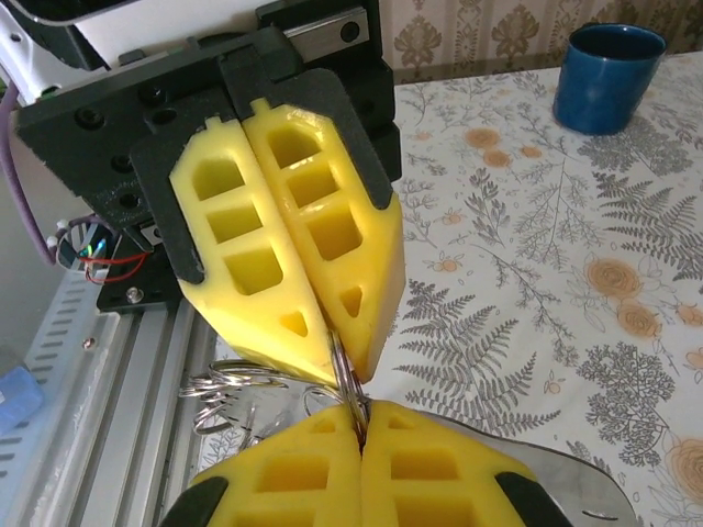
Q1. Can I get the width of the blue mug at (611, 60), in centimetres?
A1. 8

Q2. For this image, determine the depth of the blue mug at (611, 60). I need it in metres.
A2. 0.40

